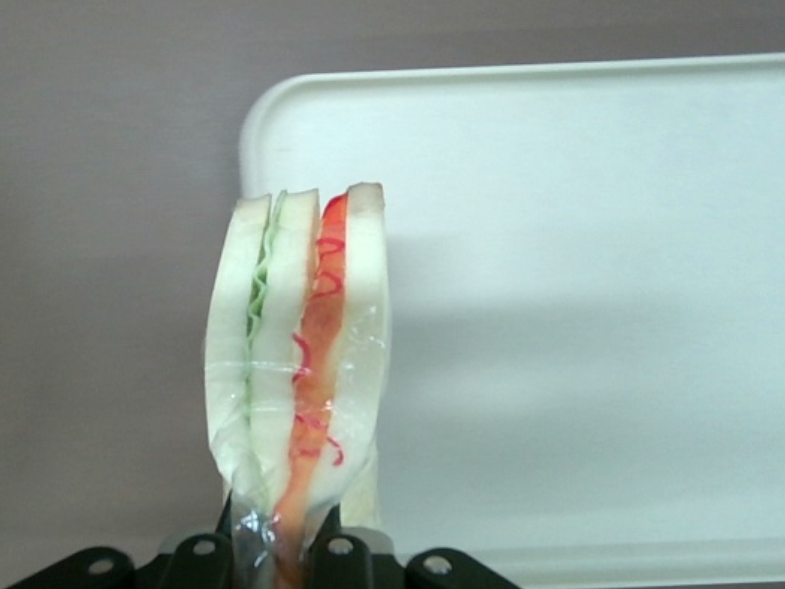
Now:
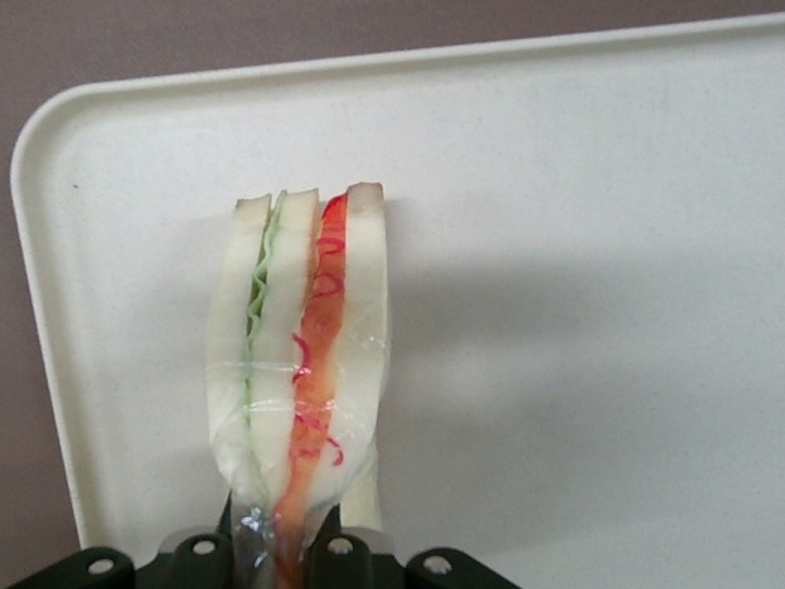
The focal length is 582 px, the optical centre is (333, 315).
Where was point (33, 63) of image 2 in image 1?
[264, 55]
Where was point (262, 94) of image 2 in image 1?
[432, 89]
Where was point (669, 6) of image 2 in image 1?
[736, 42]
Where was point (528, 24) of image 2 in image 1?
[632, 49]
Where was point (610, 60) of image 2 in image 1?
[691, 79]
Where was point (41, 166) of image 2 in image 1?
[263, 132]
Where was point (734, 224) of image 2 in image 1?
[775, 207]
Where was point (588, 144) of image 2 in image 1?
[670, 140]
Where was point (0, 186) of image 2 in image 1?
[227, 145]
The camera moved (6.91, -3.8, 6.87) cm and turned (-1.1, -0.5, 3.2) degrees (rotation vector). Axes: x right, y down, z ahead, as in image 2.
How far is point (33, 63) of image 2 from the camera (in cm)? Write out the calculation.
Same point in image 1: (264, 55)
Lens distortion: small
Without the rotation = (264, 55) rotated by (1.1, 0.5, -3.2) degrees = (254, 46)
Parallax in x = 254 - 33 = 221 px
Pixels from centre = 254 - 333 = -79 px
Depth = (focal length * move right - pixels from centre * move ahead) / parallax = (582 * 6.91 - (-79) * 6.87) / 221 = (4021.62 - (-542.73)) / 221 = 4564.35 / 221 = 20.7 cm
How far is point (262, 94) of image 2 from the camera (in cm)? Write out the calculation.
Same point in image 1: (432, 89)
Lens distortion: small
Without the rotation = (432, 89) rotated by (1.1, 0.5, -3.2) degrees = (425, 70)
Parallax in x = 425 - 262 = 163 px
Pixels from centre = 425 - 333 = 92 px
Depth = (focal length * move right - pixels from centre * move ahead) / parallax = (582 * 6.91 - 92 * 6.87) / 163 = (4021.62 - 632.04) / 163 = 3389.58 / 163 = 20.8 cm
